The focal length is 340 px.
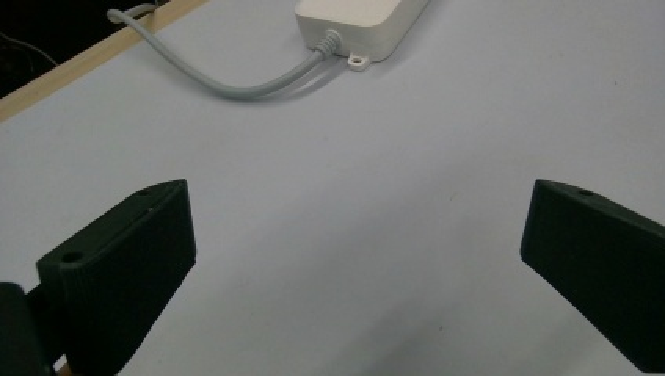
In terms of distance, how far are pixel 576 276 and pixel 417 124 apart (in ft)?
0.425

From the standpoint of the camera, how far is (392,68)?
0.223 meters

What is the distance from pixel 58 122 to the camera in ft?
0.921

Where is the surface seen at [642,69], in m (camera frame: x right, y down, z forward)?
(0.164, -0.063, 0.179)

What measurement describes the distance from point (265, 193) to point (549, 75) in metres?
0.174

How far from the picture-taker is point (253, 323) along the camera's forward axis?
15.8 centimetres

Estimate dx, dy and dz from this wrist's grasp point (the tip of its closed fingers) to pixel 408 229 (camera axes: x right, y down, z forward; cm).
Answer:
(2.6, 1.8, 5.2)

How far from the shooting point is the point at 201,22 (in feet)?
1.019

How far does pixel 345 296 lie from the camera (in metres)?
0.154

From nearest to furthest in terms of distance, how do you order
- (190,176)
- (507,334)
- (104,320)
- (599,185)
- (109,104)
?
(104,320)
(507,334)
(599,185)
(190,176)
(109,104)

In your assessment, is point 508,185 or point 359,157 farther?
point 359,157

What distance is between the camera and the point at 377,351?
140 mm

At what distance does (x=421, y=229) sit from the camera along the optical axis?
0.532ft

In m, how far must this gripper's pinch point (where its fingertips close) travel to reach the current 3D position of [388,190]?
0.068

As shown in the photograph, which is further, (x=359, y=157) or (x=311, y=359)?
(x=359, y=157)

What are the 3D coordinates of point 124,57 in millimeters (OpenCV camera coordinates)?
(-192, -121, 311)

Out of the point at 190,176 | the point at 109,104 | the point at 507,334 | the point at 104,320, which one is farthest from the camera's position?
the point at 109,104

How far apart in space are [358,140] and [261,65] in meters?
0.112

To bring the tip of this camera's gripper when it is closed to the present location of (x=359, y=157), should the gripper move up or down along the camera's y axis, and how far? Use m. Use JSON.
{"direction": "up", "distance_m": 0.019}

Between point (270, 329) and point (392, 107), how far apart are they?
0.140 m

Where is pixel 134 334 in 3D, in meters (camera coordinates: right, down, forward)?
(-0.040, 0.030, 0.068)

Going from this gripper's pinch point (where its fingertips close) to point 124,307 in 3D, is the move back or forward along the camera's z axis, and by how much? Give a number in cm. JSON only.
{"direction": "back", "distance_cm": 4.6}

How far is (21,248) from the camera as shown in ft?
0.712

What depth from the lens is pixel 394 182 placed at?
0.585 feet

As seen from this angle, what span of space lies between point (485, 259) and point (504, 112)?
0.086m

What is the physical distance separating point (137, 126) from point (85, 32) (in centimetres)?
139.0
